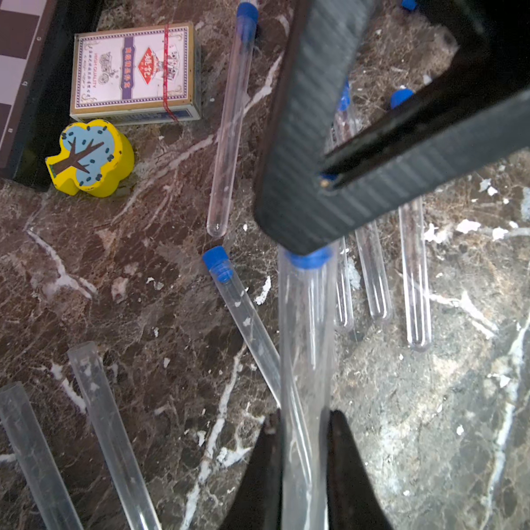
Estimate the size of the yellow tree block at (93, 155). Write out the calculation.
Physical span ≈ 5.7 cm
Edge pixels: (62, 192), (116, 129)
Span in pixels = √((116 − 62)² + (192 − 129)²) = 83 px
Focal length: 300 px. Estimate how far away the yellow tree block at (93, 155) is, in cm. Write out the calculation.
Distance from the camera = focal length × physical span ÷ span in pixels = 300 × 5.7 ÷ 83 = 20.6 cm
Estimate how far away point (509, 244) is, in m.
0.196
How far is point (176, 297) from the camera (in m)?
0.206
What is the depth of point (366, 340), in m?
0.195
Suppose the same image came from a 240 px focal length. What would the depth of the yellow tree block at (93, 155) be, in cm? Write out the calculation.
Distance from the camera = focal length × physical span ÷ span in pixels = 240 × 5.7 ÷ 83 = 16.5 cm
